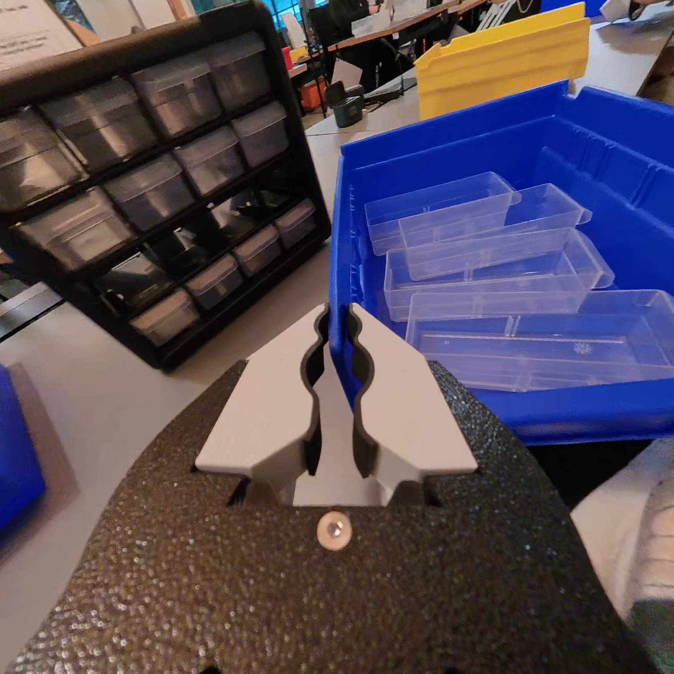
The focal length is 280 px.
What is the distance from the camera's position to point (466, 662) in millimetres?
37

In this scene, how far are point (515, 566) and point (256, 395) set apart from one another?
67mm

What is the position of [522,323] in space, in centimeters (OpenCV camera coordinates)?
(13.7, -1.0, 20.9)

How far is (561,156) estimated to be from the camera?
0.842 feet

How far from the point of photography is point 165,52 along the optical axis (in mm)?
197

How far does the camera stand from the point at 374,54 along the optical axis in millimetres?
2813

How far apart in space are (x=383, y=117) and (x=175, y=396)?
84.2 centimetres

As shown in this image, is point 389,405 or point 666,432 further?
point 666,432

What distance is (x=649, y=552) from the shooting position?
114 mm

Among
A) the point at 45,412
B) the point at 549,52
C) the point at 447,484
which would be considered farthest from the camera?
the point at 549,52

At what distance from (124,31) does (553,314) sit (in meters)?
7.988

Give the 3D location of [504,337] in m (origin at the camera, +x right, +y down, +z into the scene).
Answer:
(0.122, 0.000, 0.207)

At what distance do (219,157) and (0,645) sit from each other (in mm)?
365

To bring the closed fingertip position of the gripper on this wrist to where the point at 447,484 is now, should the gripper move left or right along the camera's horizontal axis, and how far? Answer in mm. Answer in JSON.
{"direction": "right", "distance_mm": 24}

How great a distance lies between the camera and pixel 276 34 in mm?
241

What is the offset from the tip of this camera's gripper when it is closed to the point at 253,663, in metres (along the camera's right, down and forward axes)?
(-0.011, 0.057, -0.116)

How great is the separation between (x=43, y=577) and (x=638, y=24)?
146.0 centimetres

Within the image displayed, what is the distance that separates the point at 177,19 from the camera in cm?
497.4

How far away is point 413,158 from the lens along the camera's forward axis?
0.969 feet

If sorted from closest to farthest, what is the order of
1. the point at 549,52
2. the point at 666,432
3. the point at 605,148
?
the point at 666,432, the point at 605,148, the point at 549,52

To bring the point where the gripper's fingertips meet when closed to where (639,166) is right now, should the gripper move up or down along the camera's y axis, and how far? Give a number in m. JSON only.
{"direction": "up", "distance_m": 0.098}

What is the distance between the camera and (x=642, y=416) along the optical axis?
0.366ft

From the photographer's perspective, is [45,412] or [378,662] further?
[45,412]

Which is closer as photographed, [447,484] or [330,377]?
[447,484]

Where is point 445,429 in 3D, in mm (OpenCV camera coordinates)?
(28, 24, 73)

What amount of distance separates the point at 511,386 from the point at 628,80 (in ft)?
2.317

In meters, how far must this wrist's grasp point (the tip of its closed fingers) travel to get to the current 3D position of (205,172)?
0.203
